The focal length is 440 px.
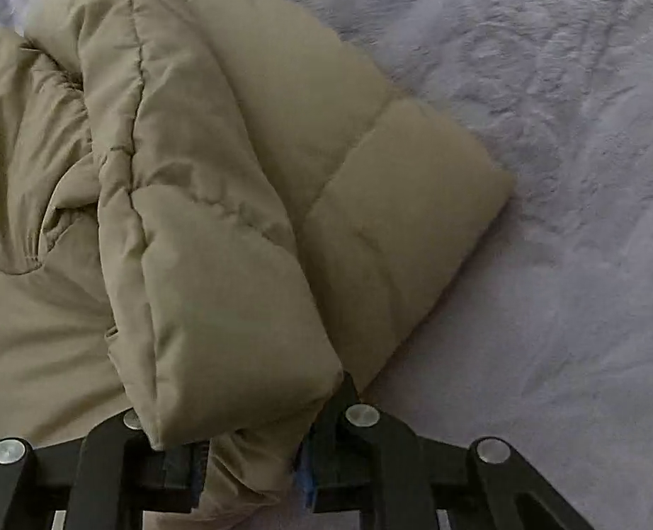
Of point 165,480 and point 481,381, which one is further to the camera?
point 481,381

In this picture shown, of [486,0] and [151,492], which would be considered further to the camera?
[486,0]

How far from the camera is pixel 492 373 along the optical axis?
4.88 inches

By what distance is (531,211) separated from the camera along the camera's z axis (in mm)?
120

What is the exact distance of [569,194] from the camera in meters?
0.11

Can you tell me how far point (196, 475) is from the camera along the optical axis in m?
0.07

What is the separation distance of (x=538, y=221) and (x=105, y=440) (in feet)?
0.40

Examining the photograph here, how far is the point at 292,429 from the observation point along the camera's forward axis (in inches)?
3.48

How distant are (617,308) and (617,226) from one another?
0.89 inches

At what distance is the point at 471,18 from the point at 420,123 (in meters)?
0.05

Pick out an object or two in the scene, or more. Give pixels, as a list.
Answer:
- jacket (188,182)

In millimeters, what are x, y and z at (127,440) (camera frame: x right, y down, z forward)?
(-35, 34, 71)

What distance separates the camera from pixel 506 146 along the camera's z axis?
12.3 centimetres

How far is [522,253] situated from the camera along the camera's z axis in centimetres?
12.1

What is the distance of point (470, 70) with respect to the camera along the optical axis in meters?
0.13

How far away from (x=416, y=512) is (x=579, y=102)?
11.5 centimetres

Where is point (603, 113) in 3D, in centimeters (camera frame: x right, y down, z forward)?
(8.3, -4.1, 10.4)

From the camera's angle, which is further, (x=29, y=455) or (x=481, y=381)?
(x=481, y=381)
